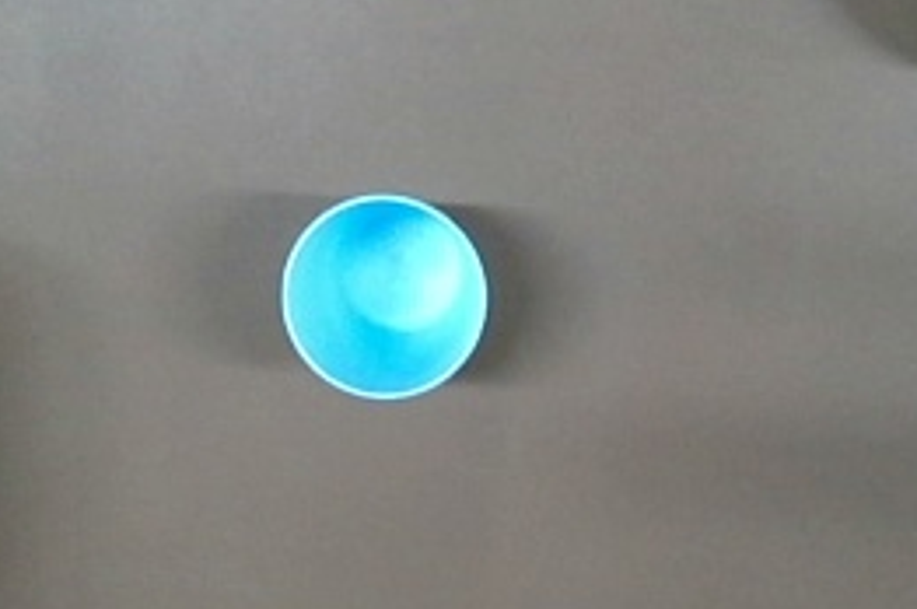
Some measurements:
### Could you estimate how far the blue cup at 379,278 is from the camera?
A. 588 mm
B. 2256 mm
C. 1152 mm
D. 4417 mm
A.

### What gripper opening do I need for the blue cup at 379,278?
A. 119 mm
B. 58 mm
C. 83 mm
C.

